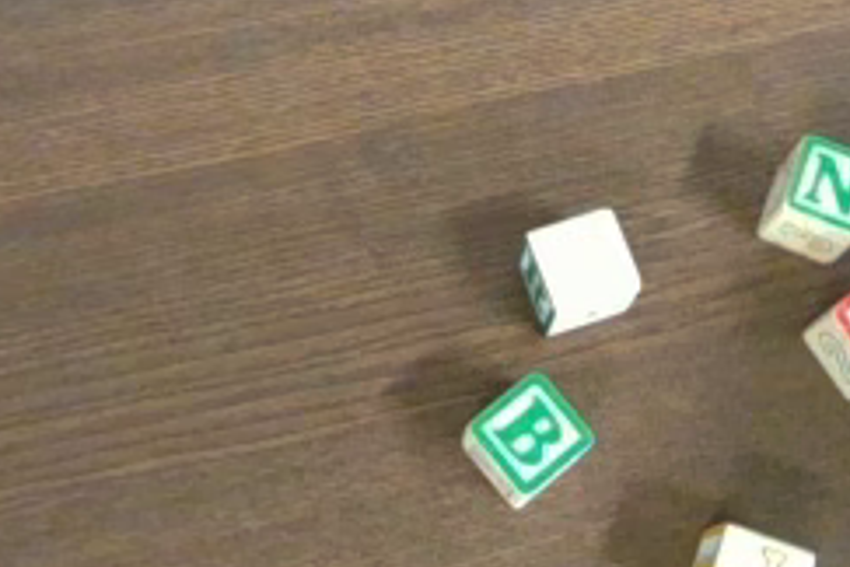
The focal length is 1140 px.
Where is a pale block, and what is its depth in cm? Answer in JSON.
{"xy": [578, 267], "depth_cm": 37.7}
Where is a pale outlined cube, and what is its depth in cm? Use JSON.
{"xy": [820, 204], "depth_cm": 39.3}
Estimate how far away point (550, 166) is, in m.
0.420
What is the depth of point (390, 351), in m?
0.395
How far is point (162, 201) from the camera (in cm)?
40.0
